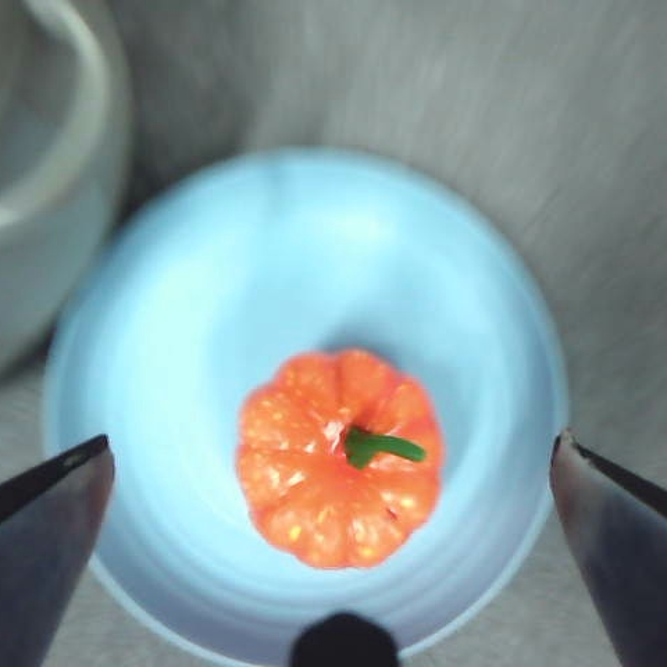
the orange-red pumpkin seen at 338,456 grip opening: 70 millimeters
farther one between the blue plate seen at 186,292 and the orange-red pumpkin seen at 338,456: The blue plate
